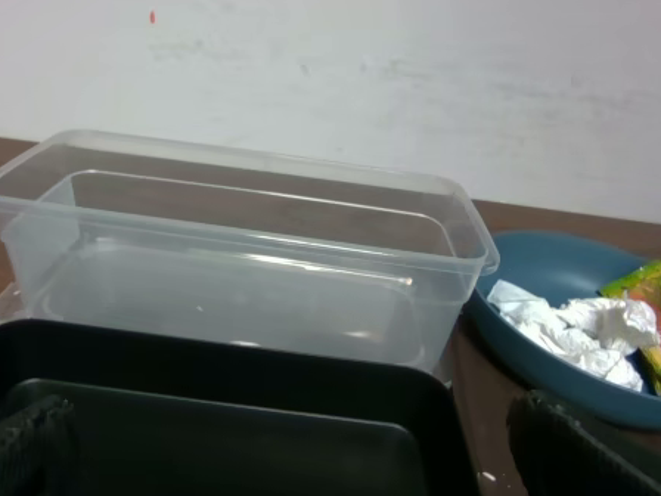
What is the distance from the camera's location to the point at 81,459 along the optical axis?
243mm

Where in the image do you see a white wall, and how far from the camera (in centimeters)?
(376,71), 56.8 centimeters

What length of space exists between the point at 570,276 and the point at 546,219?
17.5cm

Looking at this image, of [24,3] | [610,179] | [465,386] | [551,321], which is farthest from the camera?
[610,179]

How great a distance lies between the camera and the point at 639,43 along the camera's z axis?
552 millimetres

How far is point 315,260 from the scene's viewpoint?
0.928ft

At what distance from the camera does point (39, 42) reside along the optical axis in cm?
54.9

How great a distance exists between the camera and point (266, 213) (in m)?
0.404

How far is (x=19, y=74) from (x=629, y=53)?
72.1 cm

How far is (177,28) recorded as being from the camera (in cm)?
54.3

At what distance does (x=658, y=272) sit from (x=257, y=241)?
34.0cm

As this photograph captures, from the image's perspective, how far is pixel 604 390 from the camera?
0.995 ft

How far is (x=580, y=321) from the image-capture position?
386 millimetres

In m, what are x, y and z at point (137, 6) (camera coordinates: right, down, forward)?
(-0.221, -0.277, 0.531)

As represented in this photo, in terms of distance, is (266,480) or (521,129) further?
(521,129)

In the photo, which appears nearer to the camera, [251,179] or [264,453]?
[264,453]

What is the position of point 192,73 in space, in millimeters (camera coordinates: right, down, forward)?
(-167, -212, 568)

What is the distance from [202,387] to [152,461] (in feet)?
0.166
